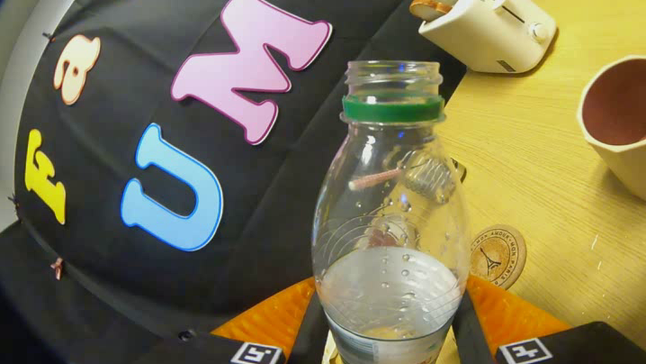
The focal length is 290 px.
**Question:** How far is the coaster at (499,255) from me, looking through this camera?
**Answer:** 26.6 centimetres

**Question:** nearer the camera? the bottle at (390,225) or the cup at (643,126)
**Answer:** the bottle

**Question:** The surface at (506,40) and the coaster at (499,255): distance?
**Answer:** 32.2 centimetres

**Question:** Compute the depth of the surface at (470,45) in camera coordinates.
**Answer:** 36.7 centimetres

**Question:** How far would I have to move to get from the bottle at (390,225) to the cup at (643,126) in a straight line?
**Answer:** 22.6 centimetres

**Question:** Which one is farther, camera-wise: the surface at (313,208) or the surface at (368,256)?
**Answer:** the surface at (313,208)

